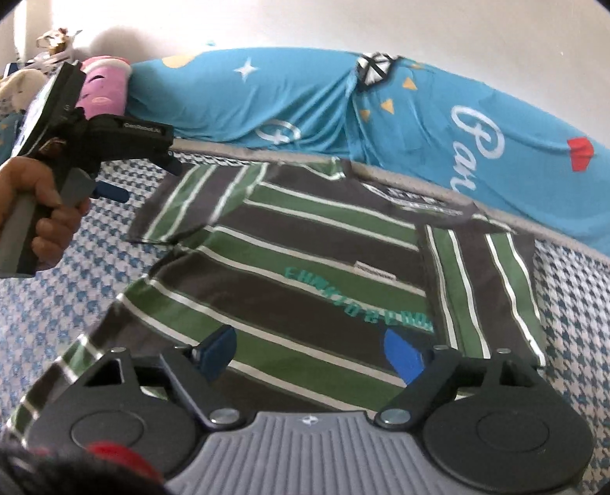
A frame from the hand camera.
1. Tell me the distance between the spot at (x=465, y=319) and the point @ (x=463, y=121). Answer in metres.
0.264 metres.
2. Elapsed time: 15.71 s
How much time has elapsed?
15.71 s
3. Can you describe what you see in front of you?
A green and dark striped shirt with thin white lines lies on a surface covered in houndstooth-patterned fabric. Behind it is a blue cloth with white lettering and small shapes, and a pink object with a face sits at the back left. A hand on the left holds a dark gripper device, and your own gripper is at the bottom.
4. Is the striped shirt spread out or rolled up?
Spread out
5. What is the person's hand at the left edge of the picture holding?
It is holding a dark hand-held gripper device.
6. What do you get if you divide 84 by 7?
Dividing 84 by 7 gives 12.
